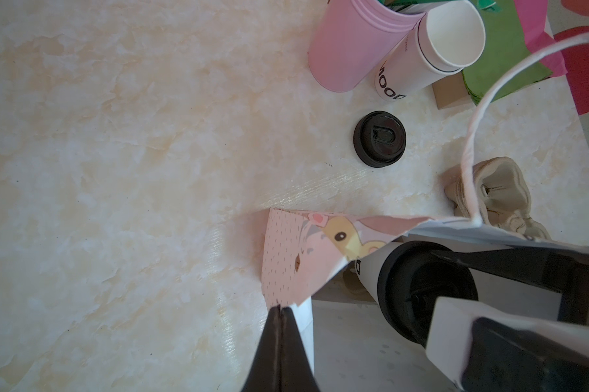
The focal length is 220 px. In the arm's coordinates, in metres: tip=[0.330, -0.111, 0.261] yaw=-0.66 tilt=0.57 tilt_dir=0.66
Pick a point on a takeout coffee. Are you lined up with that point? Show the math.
Takeout coffee: at (373, 271)
Spot straight below the gripper: (252, 241)
Gap right in the image ≈ 0.116 m
Gap up in the image ≈ -0.014 m
Image right, in the arm's axes = (cos(yaw), sin(yaw)) = (cos(-0.66), sin(-0.66)) = (0.790, -0.613)
Image up, in the arm's axes = (-sin(yaw), cos(yaw)) = (0.613, 0.790)
Move = gap right × image right + gap up × image up = 0.116 × (0.790, -0.613) + (-0.014) × (0.613, 0.790) = (0.083, -0.082) m
Target = tip + move = (0.330, -0.111) + (0.083, -0.082) = (0.413, -0.193) m
Distance to move = √(0.083² + (-0.082)²) = 0.117 m
Lined up (within 0.02 m)? 0.117 ≥ 0.02, so no
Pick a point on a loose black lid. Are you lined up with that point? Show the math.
Loose black lid: at (379, 139)
Spot straight below the gripper: (252, 241)
Gap right in the image ≈ 0.206 m
Gap up in the image ≈ 0.154 m
Image right, in the arm's axes = (cos(yaw), sin(yaw)) = (cos(-0.66), sin(-0.66)) = (0.790, -0.613)
Image up, in the arm's axes = (-sin(yaw), cos(yaw)) = (0.613, 0.790)
Move = gap right × image right + gap up × image up = 0.206 × (0.790, -0.613) + 0.154 × (0.613, 0.790) = (0.257, -0.005) m
Target = tip + move = (0.330, -0.111) + (0.257, -0.005) = (0.587, -0.116) m
Distance to move = √(0.257² + (-0.005)²) = 0.257 m
Lined up (within 0.02 m)? 0.257 ≥ 0.02, so no
